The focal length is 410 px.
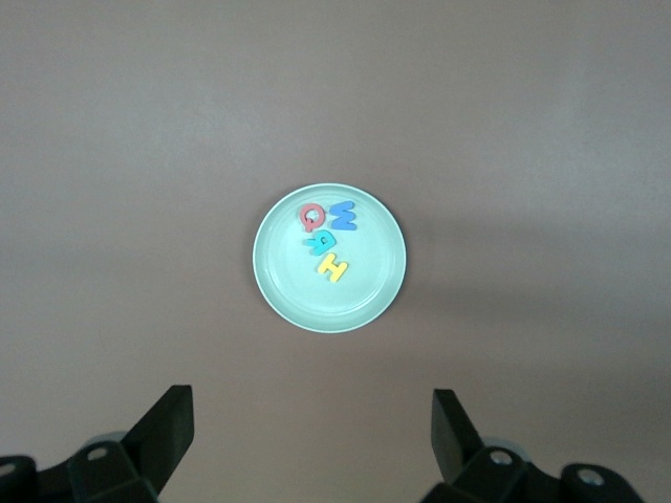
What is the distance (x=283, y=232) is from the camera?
1.791ft

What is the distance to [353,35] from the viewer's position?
0.505 m

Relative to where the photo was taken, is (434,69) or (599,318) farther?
(599,318)

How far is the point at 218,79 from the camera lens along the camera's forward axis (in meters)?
0.516

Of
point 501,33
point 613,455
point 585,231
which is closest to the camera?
point 501,33

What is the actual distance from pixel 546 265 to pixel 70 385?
707 mm

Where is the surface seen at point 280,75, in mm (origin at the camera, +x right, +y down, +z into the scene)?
(-74, -229, 514)

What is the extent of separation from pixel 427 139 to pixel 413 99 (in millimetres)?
54

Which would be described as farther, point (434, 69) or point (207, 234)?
point (207, 234)

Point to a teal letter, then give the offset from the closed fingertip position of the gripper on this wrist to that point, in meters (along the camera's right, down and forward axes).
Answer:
(321, 244), offset (-0.013, -0.077, 0.382)

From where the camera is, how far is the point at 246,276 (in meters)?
0.564

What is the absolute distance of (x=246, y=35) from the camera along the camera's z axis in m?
0.506

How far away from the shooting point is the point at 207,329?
1.899 feet

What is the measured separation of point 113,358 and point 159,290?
0.129 metres

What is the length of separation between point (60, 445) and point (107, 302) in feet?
0.812

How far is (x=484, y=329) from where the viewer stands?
575 mm

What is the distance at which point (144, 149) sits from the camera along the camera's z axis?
53.3 cm

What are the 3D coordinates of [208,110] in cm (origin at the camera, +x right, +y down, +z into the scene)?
(-16.9, -18.8, 52.3)
